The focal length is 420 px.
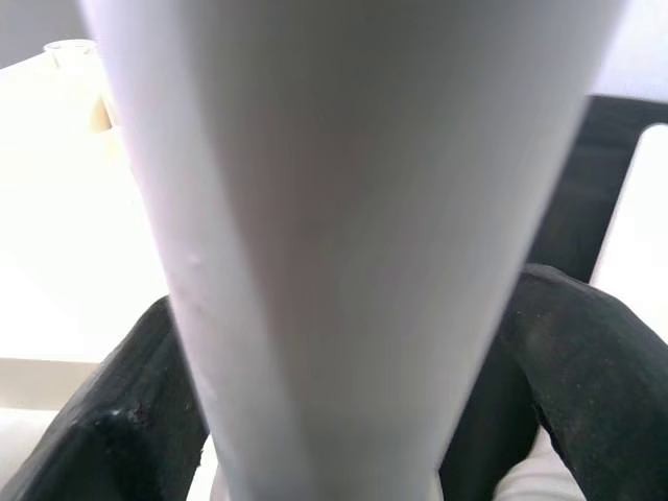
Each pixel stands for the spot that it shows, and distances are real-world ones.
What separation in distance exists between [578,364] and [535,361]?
0.42 inches

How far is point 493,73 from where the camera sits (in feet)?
0.221

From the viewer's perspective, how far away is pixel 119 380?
0.058 m

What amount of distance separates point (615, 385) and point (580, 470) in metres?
0.016

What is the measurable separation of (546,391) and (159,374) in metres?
0.064

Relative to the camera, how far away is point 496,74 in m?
0.073

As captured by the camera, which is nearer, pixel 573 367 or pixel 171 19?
pixel 171 19

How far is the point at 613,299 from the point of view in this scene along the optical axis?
7.1cm

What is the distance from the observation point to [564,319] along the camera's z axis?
69mm

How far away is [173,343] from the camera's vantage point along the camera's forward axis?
0.063 m

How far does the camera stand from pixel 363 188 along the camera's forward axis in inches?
1.71

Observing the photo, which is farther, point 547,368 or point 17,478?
point 547,368

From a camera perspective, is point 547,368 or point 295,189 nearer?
point 295,189

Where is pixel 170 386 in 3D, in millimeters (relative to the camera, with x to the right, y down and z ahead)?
(-24, 21, 62)

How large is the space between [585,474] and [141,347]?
2.76 inches

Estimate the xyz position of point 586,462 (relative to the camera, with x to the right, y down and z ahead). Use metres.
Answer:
(0.038, 0.033, 0.063)

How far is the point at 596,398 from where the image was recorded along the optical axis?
62 mm

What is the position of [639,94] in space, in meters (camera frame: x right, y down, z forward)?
(0.267, -0.131, 0.369)

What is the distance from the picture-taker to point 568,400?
0.067m
